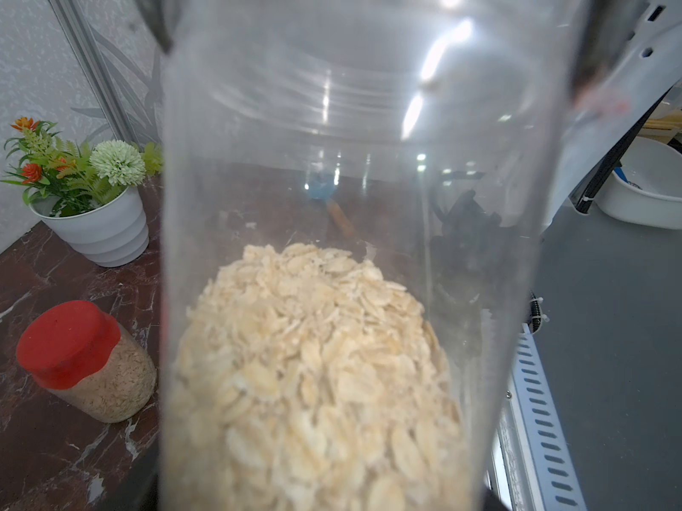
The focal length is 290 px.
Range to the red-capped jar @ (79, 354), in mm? 246
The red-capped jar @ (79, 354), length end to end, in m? 0.134
